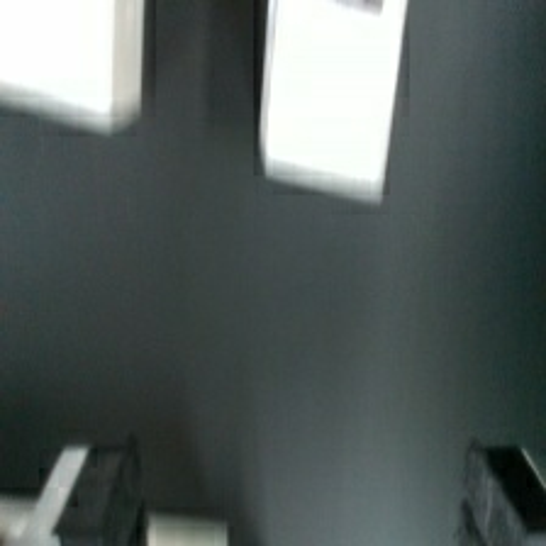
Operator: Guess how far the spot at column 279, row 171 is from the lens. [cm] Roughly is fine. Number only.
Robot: 12
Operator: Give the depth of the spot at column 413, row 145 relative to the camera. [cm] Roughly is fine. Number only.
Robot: 13
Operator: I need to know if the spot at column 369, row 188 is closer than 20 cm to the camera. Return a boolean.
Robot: True
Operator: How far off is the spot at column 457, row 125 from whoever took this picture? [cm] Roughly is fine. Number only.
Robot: 13
